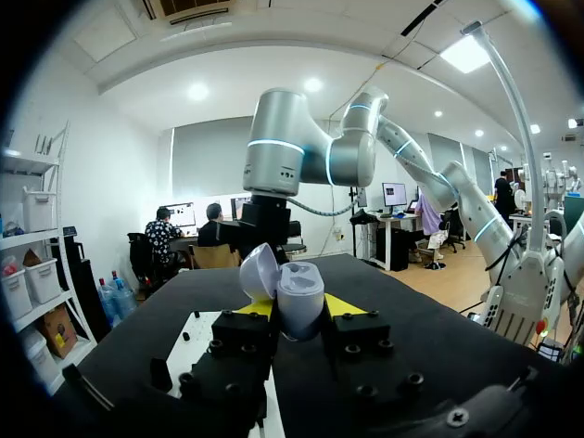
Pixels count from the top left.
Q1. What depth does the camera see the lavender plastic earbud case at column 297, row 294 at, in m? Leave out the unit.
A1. 0.09

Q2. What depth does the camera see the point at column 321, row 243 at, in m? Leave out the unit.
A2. 3.04

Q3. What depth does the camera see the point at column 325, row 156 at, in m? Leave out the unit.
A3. 0.33

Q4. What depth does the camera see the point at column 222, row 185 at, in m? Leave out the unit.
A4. 2.82

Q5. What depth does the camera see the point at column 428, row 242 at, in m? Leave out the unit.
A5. 2.05

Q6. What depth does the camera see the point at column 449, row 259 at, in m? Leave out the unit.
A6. 2.15

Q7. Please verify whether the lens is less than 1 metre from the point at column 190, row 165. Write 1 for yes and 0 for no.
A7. 0

